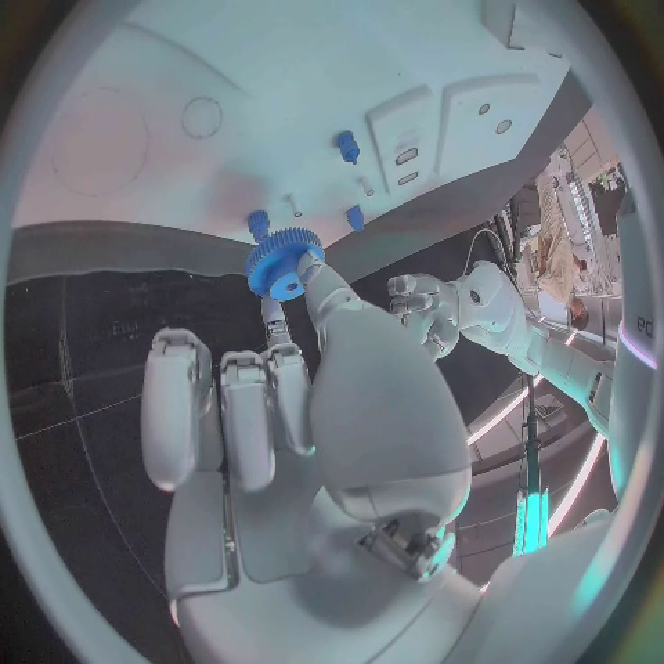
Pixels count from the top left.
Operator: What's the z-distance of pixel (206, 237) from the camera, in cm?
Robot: About 16.2 cm
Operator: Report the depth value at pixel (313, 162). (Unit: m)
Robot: About 0.131 m
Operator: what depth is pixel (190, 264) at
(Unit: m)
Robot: About 0.191 m
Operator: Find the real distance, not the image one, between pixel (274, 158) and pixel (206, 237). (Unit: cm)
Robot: About 10.2 cm
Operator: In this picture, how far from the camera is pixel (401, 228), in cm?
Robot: About 34.8 cm
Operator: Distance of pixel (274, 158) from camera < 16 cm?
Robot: Yes
